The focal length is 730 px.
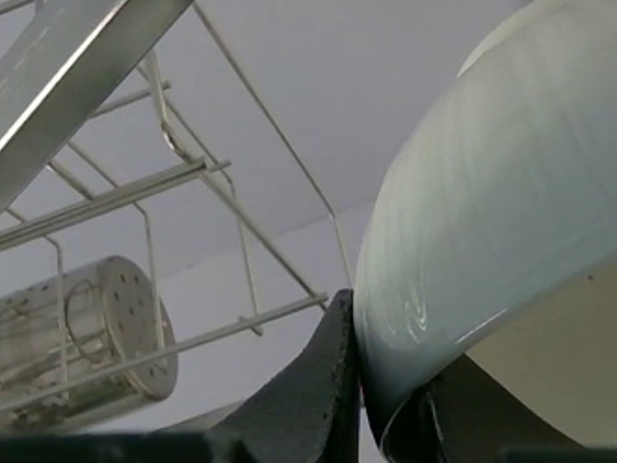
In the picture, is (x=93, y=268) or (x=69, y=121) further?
(x=93, y=268)

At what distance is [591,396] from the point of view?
6.64 inches

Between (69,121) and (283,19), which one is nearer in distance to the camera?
(69,121)

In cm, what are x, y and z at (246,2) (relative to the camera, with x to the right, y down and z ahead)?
(-4.1, -15.4, 49.5)

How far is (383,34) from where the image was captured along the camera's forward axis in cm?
54.7

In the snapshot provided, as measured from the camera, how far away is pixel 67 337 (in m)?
0.334

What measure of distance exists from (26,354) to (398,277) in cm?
26.7

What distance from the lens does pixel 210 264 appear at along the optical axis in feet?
2.667

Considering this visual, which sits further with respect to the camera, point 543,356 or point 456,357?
point 543,356

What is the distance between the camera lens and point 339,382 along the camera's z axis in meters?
0.102

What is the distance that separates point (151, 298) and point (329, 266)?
0.416 meters

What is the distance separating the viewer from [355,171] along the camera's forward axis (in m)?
0.709

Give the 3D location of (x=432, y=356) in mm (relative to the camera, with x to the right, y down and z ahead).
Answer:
(17, 17, 99)

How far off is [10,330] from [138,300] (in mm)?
56

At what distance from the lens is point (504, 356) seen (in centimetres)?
16.4

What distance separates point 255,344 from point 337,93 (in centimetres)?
30.4

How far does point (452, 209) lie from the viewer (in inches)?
4.14

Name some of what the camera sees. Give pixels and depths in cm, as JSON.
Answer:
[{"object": "perforated metal cylinder", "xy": [38, 343], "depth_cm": 33.7}]
